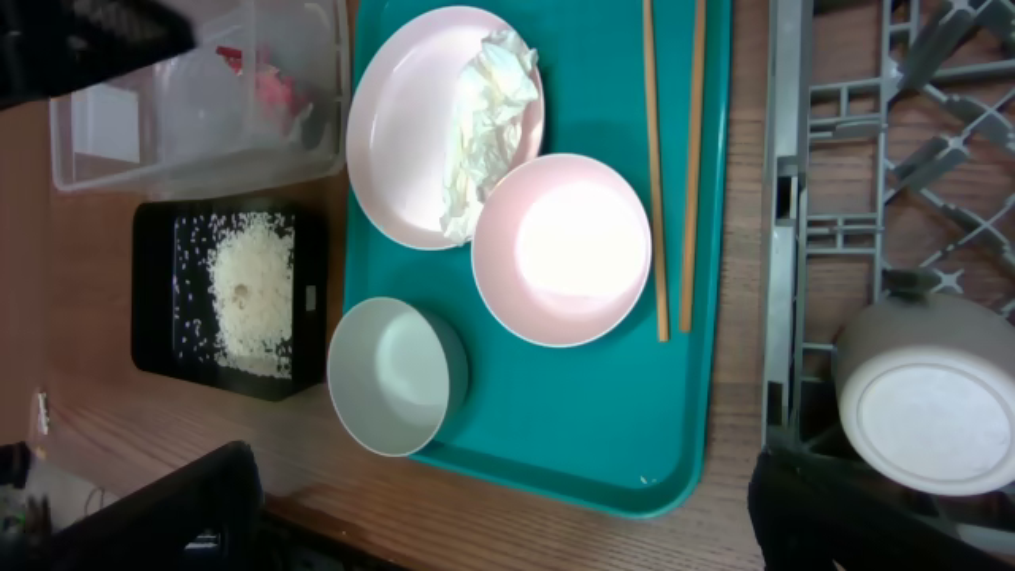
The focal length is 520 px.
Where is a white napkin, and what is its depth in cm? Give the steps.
Pixel: (495, 89)
Opposite edges: (443, 230), (518, 35)
Span in the image = √((518 − 443)² + (230 − 35)²) = 209 px
Actual span ≈ 14.6 cm
Depth = focal length × actual span ÷ span in the image = 520 × 14.6 ÷ 209 = 36.3 cm
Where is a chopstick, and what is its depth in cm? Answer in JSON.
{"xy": [695, 159], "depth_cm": 31.9}
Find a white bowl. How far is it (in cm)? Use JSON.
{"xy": [397, 354], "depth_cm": 43.7}
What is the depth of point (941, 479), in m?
0.184
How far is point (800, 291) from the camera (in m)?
0.280
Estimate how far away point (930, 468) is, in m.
0.185
